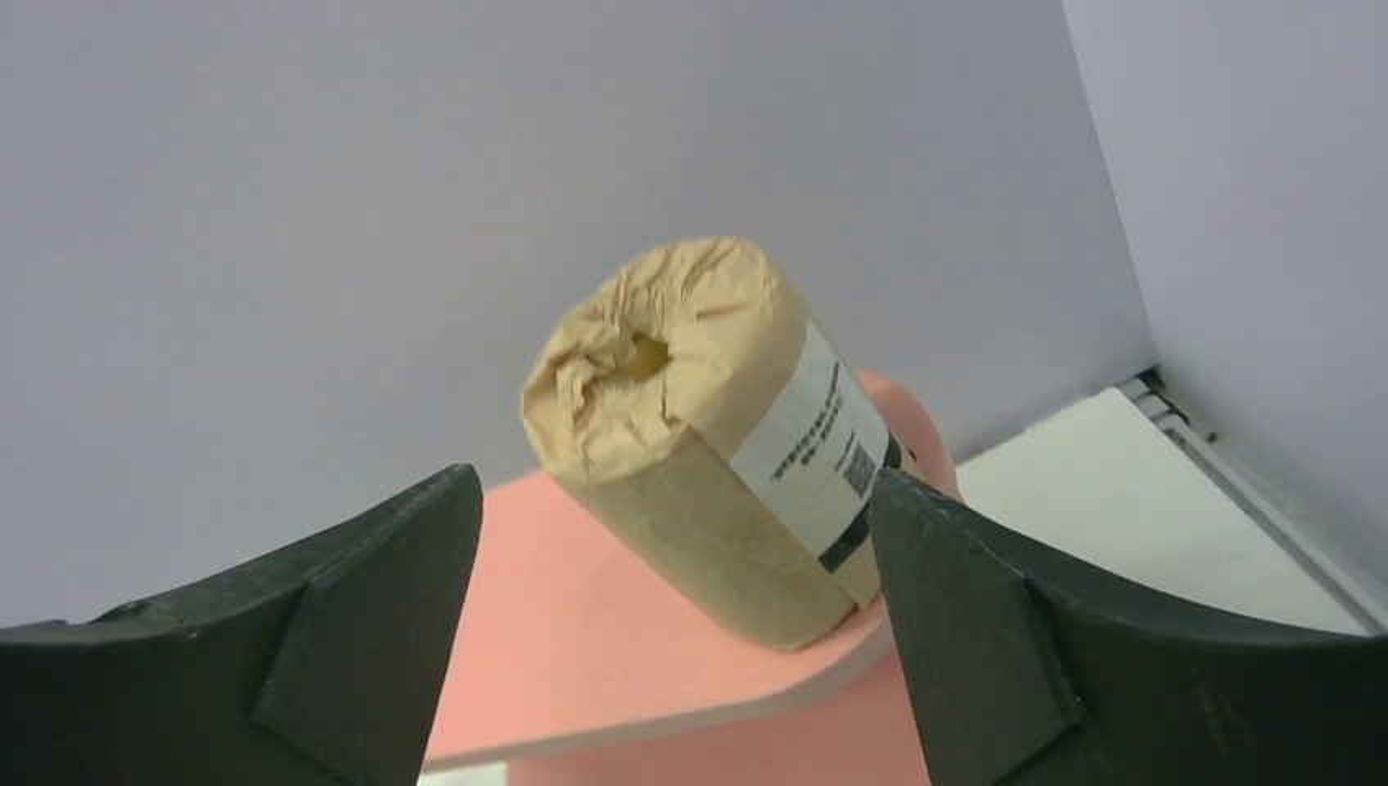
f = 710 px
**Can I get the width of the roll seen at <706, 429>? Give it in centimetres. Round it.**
Roughly 9 cm.

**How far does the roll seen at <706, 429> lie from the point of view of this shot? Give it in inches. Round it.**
Roughly 8 in.

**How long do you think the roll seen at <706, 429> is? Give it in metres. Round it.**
Roughly 0.15 m.

